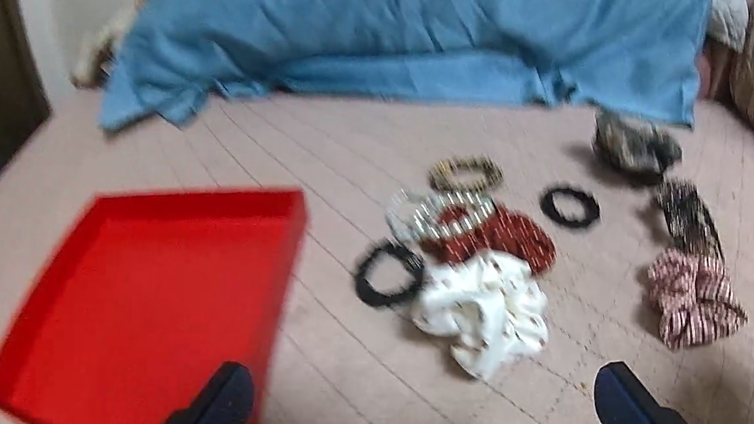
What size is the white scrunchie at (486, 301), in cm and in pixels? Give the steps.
True size ≈ 6.7 cm
Edge pixels: (455, 265), (508, 361)
Size in pixels = √((508 − 455)² + (361 − 265)²) = 110 px
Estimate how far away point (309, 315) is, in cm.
26.4
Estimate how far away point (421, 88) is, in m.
0.507
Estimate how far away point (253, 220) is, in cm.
32.0
